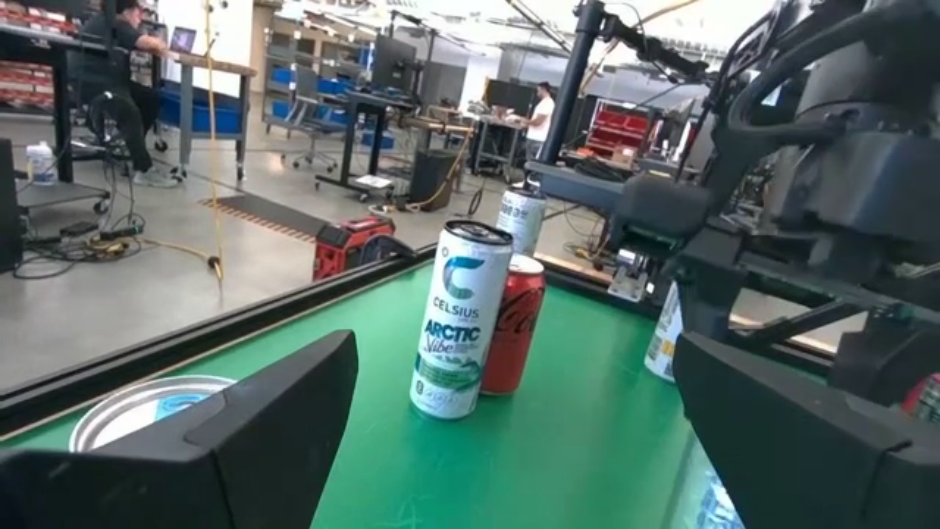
- Is the width of the white can seen at x=475, y=244 smaller than 4.3 inches?
A: Yes
B: No
- A
- Would a person carrying the white-labelled can seen at x=661, y=350 over to the white can seen at x=475, y=244 have to move it toward the right or the left side of the photo?
A: left
B: right
- A
- To get to the white-labelled can seen at x=661, y=350, does the white can seen at x=475, y=244 need to travel up or down in the frame?
A: down
B: up
- A
- The white-labelled can seen at x=661, y=350 doesn't move, so does the white can seen at x=475, y=244 have to travel farther from the camera or closer to the camera to get to it?
A: closer
B: farther
- B
